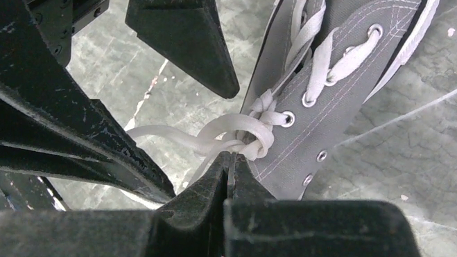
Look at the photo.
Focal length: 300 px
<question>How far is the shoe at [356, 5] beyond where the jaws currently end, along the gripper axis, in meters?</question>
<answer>0.068</answer>
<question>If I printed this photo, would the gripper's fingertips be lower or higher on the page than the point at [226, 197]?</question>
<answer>higher</answer>
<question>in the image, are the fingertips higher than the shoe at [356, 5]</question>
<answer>no</answer>
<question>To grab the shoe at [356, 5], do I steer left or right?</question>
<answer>right</answer>
